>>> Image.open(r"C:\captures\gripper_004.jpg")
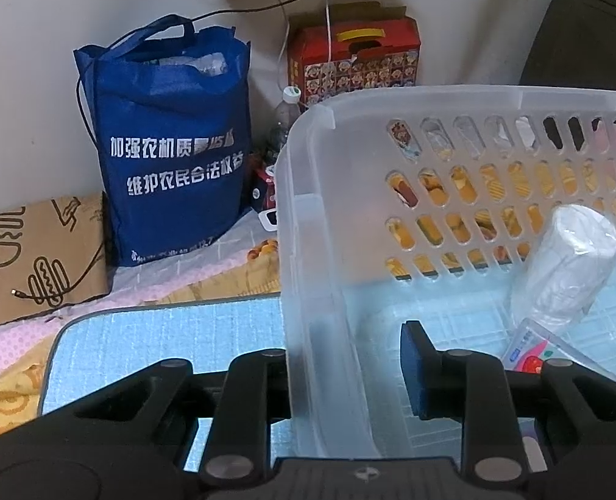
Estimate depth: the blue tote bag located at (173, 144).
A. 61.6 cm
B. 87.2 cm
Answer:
A
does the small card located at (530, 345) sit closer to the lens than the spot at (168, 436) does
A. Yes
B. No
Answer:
B
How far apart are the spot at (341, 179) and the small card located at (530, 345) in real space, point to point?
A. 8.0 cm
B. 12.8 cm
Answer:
B
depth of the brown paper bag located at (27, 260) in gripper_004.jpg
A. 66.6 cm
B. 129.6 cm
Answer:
A
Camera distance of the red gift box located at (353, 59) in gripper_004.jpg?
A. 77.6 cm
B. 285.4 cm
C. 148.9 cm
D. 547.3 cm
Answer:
A
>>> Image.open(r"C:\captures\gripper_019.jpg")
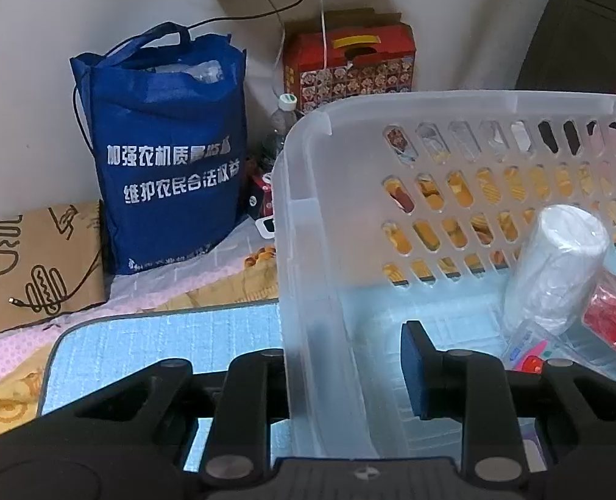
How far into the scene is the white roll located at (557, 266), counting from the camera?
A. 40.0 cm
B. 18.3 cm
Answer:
B
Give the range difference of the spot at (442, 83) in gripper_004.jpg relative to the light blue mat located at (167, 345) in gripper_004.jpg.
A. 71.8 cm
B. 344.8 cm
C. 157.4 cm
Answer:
A
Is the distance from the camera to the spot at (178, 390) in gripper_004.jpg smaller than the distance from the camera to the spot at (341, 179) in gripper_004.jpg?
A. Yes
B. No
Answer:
A
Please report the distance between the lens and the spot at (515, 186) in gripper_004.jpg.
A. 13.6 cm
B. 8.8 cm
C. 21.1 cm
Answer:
C
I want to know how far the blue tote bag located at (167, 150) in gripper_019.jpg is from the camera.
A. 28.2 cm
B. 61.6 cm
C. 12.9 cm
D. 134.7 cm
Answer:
B
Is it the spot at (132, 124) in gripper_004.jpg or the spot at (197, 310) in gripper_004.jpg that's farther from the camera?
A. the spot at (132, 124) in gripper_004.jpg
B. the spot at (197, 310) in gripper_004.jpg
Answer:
A
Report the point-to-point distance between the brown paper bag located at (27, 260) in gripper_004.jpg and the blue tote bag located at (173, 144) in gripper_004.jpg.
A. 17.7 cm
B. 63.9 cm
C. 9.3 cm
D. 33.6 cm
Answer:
D
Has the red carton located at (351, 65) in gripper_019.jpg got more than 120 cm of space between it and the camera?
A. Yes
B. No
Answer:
B
